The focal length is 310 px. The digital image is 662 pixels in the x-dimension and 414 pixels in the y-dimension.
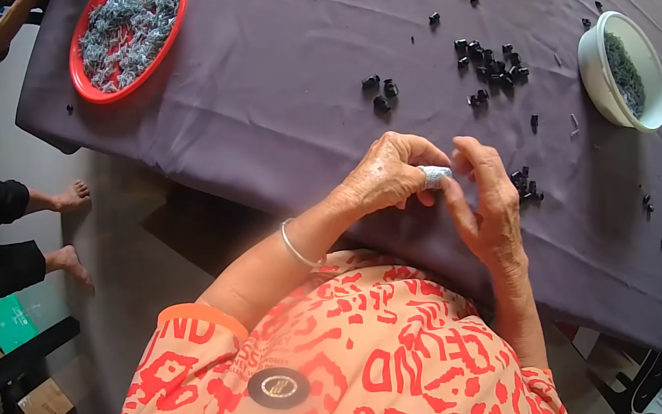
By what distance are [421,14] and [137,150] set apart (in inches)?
16.44

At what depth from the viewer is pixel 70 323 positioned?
103.3 cm

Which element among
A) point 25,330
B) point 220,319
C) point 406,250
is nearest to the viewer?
point 220,319

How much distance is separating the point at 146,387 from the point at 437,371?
209 millimetres

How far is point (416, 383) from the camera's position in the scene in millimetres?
186

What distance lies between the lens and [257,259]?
0.917 ft

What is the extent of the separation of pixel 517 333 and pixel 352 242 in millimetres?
221

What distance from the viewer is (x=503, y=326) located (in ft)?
0.979

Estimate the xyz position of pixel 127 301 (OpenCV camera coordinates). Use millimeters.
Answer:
(-833, 374, 1045)

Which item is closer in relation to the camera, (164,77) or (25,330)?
(164,77)

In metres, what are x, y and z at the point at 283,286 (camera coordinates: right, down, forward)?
(-0.044, 0.074, 0.282)

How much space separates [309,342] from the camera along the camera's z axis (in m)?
0.204

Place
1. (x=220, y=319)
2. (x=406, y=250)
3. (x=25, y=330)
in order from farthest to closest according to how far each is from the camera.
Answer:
(x=25, y=330) > (x=406, y=250) > (x=220, y=319)

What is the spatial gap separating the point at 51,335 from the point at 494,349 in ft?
6.207

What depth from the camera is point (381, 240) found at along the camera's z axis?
1.180ft

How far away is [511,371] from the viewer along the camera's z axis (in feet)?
0.650

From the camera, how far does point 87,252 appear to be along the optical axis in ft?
3.188

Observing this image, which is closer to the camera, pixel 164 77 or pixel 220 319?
pixel 220 319

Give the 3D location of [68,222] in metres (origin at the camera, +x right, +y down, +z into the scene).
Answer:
(-1.065, 0.035, 0.950)

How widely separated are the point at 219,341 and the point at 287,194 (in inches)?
7.83

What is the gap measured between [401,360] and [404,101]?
273 millimetres

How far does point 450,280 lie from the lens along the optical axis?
1.219 ft
